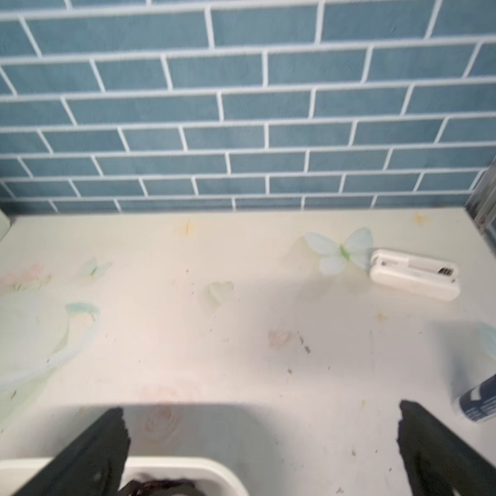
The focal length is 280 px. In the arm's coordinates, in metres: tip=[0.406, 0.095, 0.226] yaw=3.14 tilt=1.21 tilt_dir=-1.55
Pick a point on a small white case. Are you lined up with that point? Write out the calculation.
Small white case: at (426, 276)
Where the gripper would land if lowered straight down: (268, 485)
Offset right in the picture ≈ 0.202 m
Offset up in the picture ≈ 0.190 m
Picture right, in the arm's axes = (cos(yaw), sin(yaw)) = (cos(3.14), sin(3.14)) = (-1.000, 0.002)
Picture up, in the arm's axes = (-sin(yaw), cos(yaw)) = (-0.002, -1.000)
Move = offset right * picture right + offset up * picture up = 0.202 * (-1.000, 0.002) + 0.190 * (-0.002, -1.000) = (-0.202, -0.190) m
New position = tip + move = (0.406, 0.095) + (-0.202, -0.190) = (0.204, -0.095) m
Distance to move = sqrt((-0.202)^2 + (-0.190)^2) = 0.277 m
Lined up (within 0.02 m)? 0.277 >= 0.02, so no
